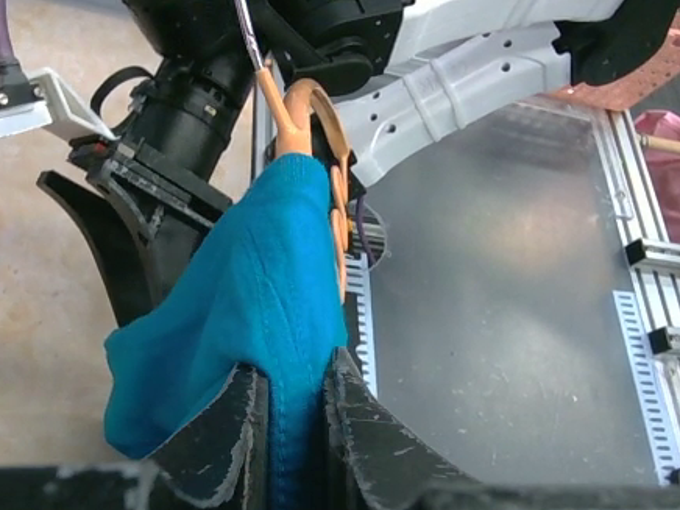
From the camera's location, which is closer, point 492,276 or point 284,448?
point 284,448

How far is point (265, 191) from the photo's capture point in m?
0.16

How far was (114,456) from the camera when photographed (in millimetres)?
494

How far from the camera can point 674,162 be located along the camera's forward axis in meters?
1.64

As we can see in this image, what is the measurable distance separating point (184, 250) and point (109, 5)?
0.51 metres

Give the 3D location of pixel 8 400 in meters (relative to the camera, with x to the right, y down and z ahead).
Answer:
(-0.276, 0.121, 0.482)

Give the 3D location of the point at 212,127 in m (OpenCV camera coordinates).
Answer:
(-0.075, -0.075, 0.357)

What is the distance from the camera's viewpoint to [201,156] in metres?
0.35

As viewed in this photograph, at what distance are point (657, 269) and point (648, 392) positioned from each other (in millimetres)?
181

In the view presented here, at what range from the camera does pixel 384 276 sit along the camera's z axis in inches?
26.70

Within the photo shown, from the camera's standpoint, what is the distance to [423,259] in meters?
0.71

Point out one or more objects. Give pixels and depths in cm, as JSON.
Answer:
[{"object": "cloth", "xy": [236, 300], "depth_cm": 14.1}]

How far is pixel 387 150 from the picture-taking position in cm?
52.4

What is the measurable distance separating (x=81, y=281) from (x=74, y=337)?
0.06 meters

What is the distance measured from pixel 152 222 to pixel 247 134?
1.332ft

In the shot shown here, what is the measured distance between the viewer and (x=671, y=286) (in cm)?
84.4

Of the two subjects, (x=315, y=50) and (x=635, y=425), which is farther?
(x=635, y=425)
